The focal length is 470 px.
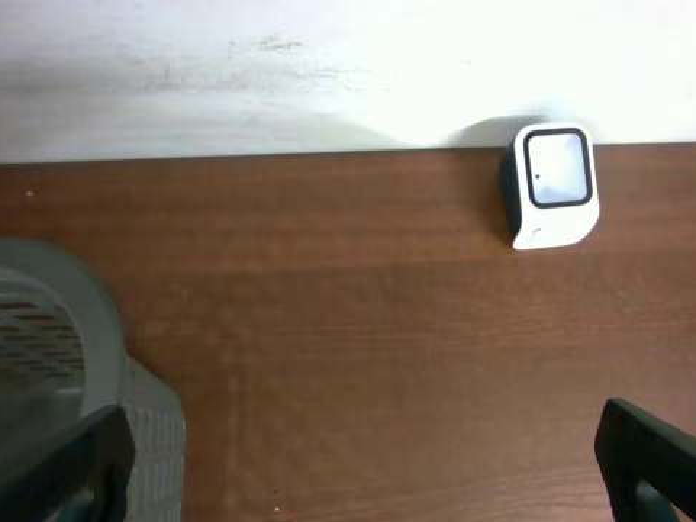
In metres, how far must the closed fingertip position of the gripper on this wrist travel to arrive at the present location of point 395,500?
0.417

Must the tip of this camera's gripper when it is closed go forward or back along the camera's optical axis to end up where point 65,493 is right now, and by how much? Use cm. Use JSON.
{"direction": "back", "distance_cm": 1.8}

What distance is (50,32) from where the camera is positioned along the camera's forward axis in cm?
40.9

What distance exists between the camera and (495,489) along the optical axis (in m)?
0.462

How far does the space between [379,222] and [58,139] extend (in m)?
0.380

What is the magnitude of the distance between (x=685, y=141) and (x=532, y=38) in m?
0.341

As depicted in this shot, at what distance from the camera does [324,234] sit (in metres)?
0.558

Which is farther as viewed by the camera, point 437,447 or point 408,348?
point 408,348

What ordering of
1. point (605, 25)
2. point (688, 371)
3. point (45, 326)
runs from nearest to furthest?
point (45, 326), point (605, 25), point (688, 371)

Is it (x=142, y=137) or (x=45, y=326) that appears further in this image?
(x=142, y=137)

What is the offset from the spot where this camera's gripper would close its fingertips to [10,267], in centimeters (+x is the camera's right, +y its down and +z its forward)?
(-17.0, -3.1, 14.3)

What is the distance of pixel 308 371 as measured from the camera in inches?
19.75

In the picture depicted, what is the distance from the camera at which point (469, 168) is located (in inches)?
23.35

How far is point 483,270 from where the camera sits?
21.48 inches

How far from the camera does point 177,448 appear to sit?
437 millimetres

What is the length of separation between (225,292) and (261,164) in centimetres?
16.8

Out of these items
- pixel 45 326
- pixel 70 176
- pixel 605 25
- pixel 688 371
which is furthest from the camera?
pixel 70 176

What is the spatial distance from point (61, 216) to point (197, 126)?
193 millimetres

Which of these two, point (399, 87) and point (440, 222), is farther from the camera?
point (440, 222)

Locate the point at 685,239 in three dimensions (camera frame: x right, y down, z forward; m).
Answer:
(0.420, -0.026, 0.565)

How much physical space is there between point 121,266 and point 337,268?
0.798 feet

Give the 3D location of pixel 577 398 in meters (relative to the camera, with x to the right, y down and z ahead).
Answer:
(0.248, 0.148, 0.495)

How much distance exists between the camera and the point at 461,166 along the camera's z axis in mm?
595

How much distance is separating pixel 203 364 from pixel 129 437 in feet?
1.394

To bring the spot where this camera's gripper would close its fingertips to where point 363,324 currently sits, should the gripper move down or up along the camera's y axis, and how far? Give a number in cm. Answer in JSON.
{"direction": "down", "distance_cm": 3.6}

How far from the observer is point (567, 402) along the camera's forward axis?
1.619 feet

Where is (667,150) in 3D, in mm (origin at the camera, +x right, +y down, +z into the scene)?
(430, -150, 611)
